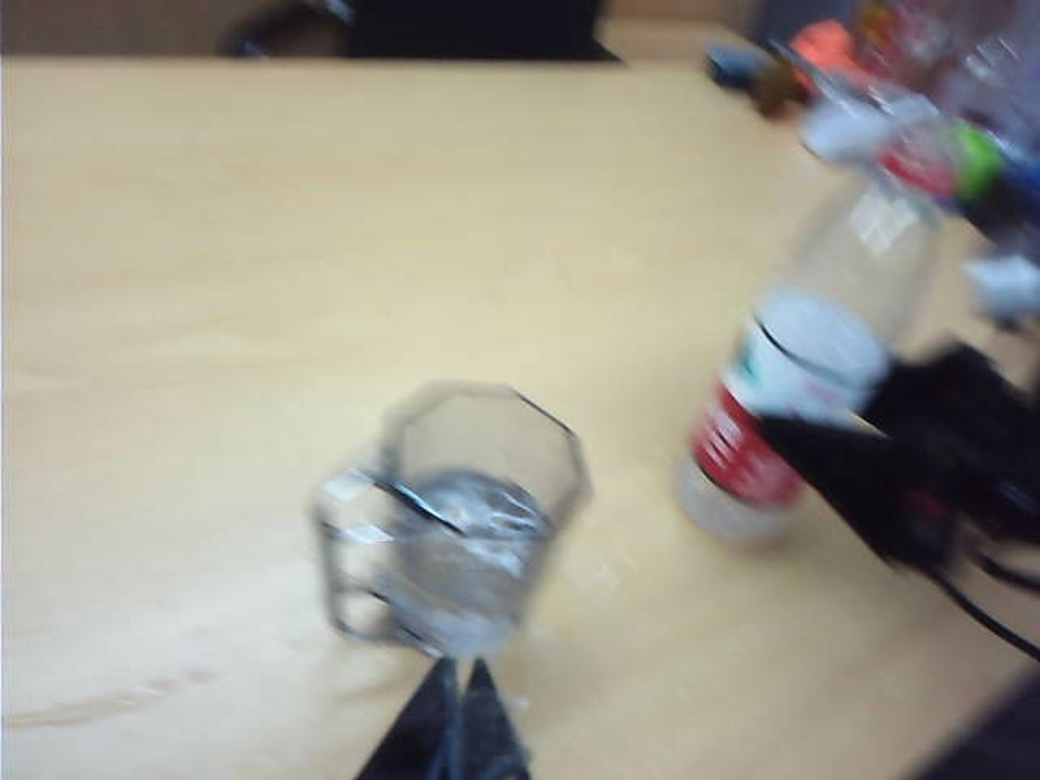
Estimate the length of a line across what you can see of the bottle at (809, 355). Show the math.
True size: about 22.9 cm
Opposite edges: (700, 526), (945, 146)
Size in the image = sqrt((945 - 700)^2 + (526 - 146)^2) = 452 px
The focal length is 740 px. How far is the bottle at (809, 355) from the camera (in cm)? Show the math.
Distance from the camera = focal length * true size / size in the image = 740 * 22.9 / 452 = 37.5 cm
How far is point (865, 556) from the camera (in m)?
0.442
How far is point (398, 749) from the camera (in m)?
0.079
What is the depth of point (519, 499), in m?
0.326
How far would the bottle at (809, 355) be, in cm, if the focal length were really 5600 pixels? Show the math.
Distance from the camera = focal length * true size / size in the image = 5600 * 22.9 / 452 = 283.7 cm
